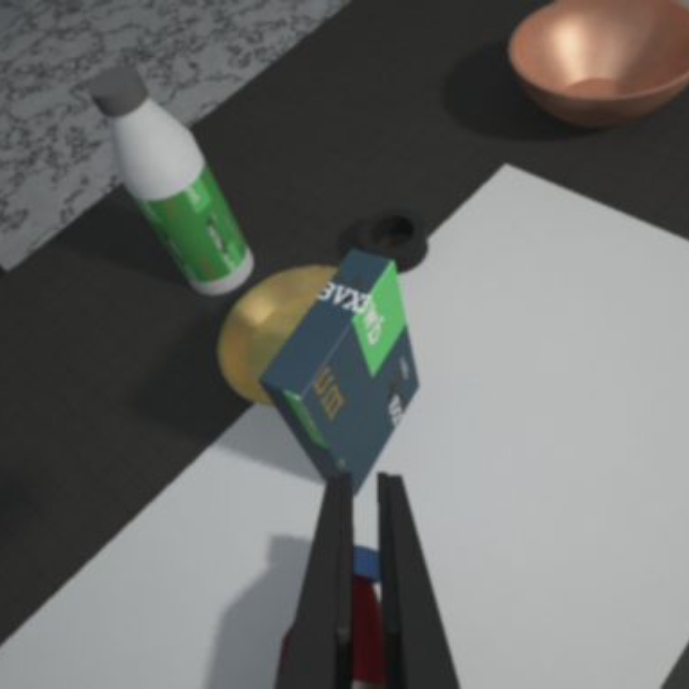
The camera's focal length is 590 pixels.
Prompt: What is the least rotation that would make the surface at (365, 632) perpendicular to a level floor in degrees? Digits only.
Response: 44

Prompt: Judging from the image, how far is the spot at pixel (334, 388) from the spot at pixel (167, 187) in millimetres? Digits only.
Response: 186

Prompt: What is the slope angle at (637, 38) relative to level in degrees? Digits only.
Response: 51

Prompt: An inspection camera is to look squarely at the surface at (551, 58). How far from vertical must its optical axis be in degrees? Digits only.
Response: 48

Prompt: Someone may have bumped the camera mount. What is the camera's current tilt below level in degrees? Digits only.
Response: 54

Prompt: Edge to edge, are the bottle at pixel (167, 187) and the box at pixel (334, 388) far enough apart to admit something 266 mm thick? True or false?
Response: False.

